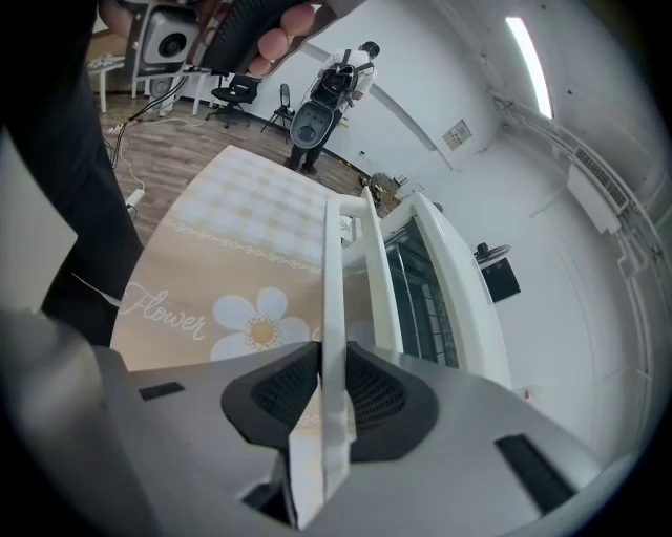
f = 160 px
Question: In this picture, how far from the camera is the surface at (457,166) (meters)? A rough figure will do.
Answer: 2.6

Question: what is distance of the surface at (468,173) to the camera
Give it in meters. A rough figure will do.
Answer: 2.4

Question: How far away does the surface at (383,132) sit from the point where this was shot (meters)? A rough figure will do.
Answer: 2.3

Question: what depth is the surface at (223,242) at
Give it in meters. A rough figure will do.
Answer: 0.3

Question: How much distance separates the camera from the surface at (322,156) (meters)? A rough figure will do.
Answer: 2.5

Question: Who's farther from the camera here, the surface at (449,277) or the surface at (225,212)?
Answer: surface at (225,212)

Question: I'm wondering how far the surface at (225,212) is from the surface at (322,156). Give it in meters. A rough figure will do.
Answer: 2.8

